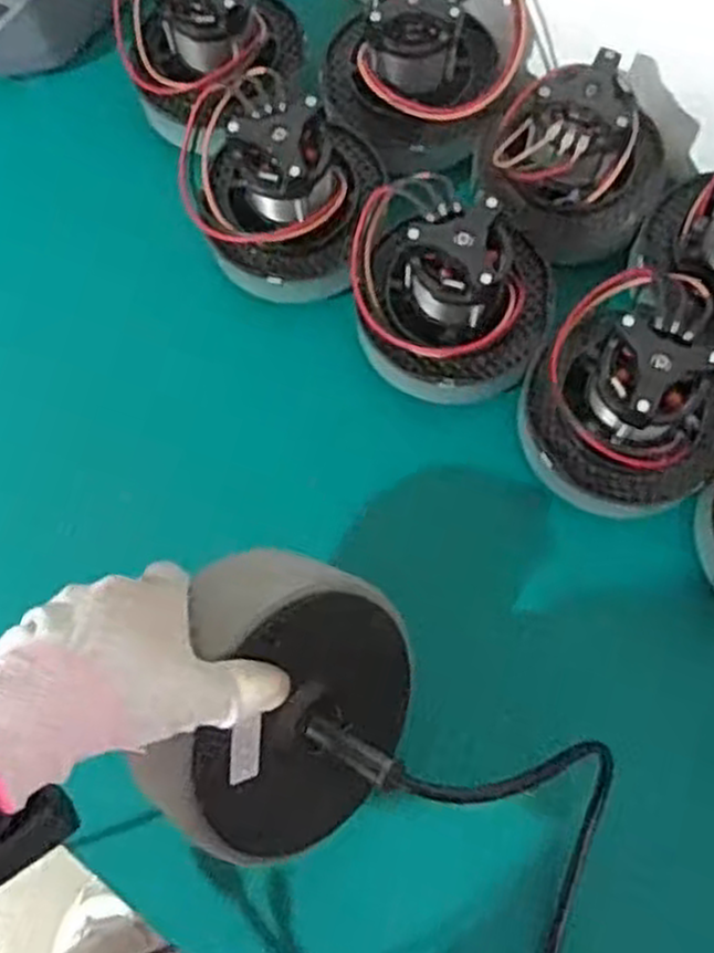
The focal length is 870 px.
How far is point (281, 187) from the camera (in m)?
0.524
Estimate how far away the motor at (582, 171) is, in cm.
57.1
